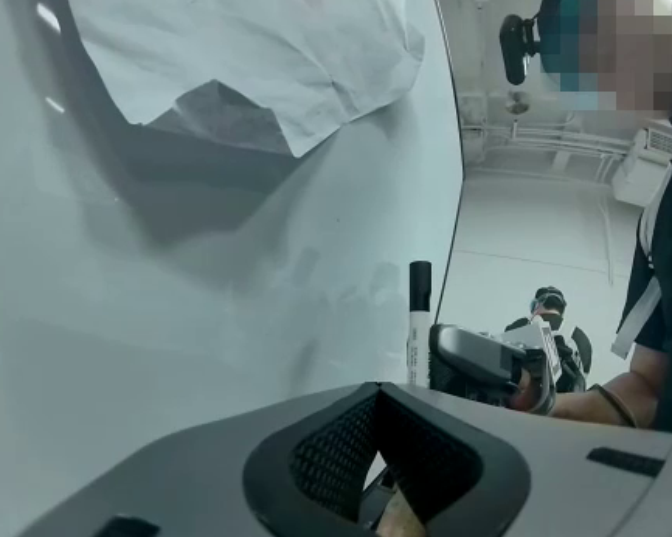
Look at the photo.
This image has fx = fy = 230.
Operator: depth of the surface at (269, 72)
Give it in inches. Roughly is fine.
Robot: About 4 in
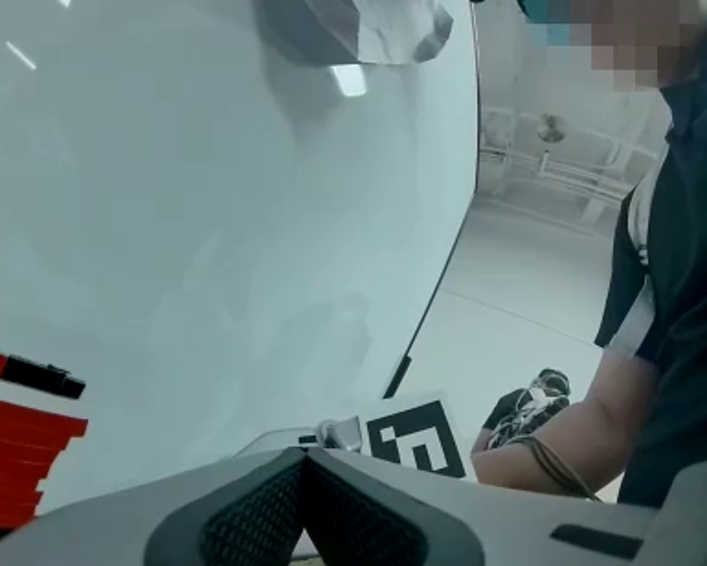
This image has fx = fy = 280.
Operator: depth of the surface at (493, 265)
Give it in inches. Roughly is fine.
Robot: About 90 in
